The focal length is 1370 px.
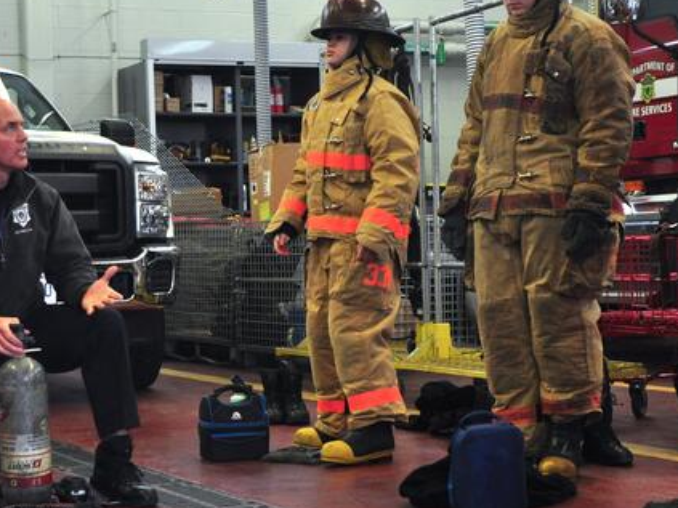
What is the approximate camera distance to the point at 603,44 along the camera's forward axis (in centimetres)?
503

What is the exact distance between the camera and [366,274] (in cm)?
557

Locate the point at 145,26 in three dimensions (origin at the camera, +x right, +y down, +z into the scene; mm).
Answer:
(-2323, -2726, 16333)

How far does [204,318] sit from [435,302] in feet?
8.58

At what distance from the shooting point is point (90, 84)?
16.0 metres

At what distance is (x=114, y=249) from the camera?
24.5ft

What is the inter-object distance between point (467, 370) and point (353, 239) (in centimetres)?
145

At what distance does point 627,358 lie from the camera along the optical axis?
906 centimetres

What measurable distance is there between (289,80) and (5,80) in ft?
26.2

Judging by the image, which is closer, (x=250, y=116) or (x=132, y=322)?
(x=132, y=322)

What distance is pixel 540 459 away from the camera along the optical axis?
5.12 m

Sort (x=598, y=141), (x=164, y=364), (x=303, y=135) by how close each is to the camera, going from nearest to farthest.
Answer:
(x=598, y=141) < (x=303, y=135) < (x=164, y=364)

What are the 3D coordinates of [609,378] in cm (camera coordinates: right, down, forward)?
(121, 56, 615)

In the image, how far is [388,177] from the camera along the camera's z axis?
5566mm

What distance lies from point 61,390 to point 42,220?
3.51 metres

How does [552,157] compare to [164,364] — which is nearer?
[552,157]

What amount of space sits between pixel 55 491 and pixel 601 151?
2.25 metres

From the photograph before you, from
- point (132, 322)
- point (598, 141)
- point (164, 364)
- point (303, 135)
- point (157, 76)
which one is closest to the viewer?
point (598, 141)

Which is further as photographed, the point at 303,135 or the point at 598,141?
the point at 303,135

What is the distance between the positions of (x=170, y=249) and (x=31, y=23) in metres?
8.69

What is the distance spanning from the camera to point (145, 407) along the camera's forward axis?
7533mm

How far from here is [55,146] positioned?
23.8 ft

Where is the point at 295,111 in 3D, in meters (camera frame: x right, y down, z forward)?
(-0.51, -1.67, 16.03)
